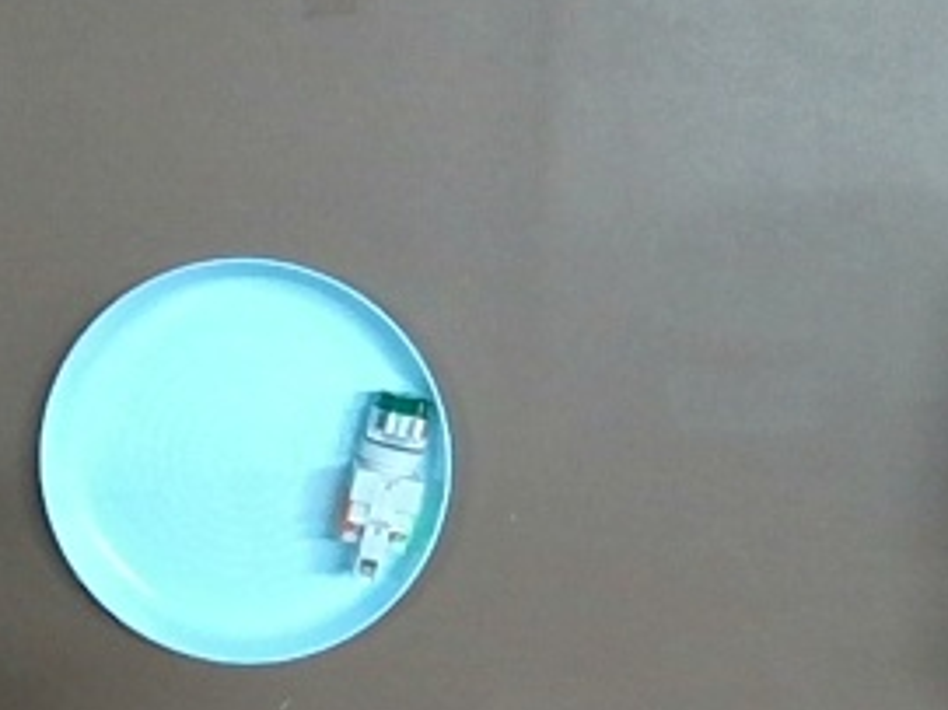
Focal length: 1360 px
**Is the light blue plate near (208, 403)'s width under 30 centimetres? Format: JSON**
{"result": true}

**what is distance of the light blue plate near (208, 403) to the camera
Give it in cm. Format: JSON**
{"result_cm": 61.9}

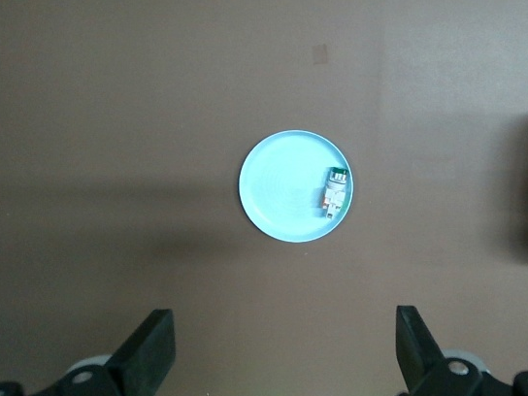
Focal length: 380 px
**what is distance of the light blue plate near (284, 172) to the camera
Give it in cm. Format: JSON**
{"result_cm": 62.3}

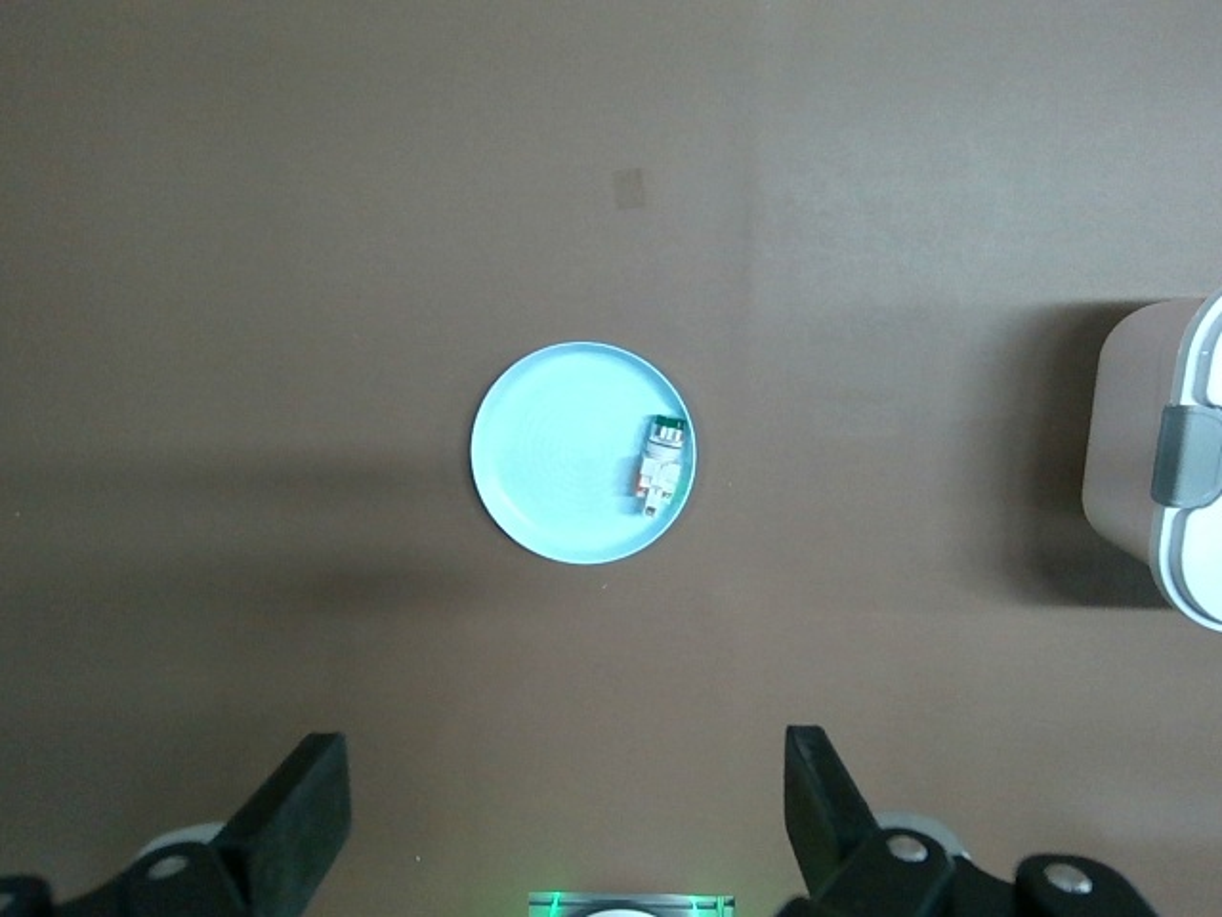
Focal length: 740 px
**what is distance of the light blue plate near (562, 421) to the camera
Give it in cm. Format: JSON**
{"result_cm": 61.7}

